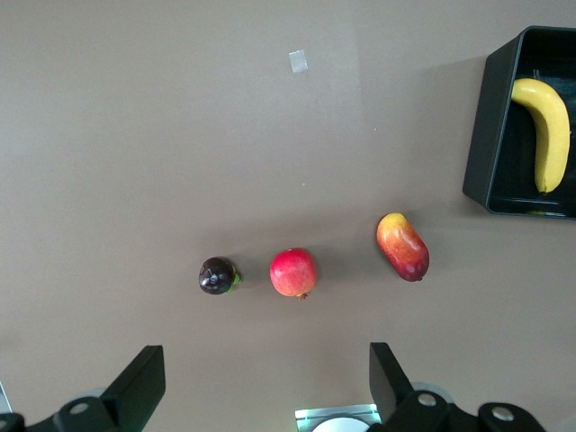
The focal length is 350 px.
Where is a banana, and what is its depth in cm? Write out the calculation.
Position in the image: (535, 94)
Edge pixels: (532, 79), (561, 180)
Span in pixels = sqrt((561 - 532)^2 + (180 - 79)^2) = 105 px
Physical span: about 16.0 cm
Distance from the camera = focal length * physical span / span in pixels = 350 * 16.0 / 105 = 53.3 cm
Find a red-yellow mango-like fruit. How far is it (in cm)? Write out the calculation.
Position in the image: (400, 243)
Edge pixels: (382, 218), (423, 276)
Span in pixels = sqrt((423 - 382)^2 + (276 - 218)^2) = 71 px
Physical span: about 11.3 cm
Distance from the camera = focal length * physical span / span in pixels = 350 * 11.3 / 71 = 55.7 cm
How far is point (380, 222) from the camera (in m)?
0.58
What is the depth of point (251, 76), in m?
0.55
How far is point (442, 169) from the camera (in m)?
0.57
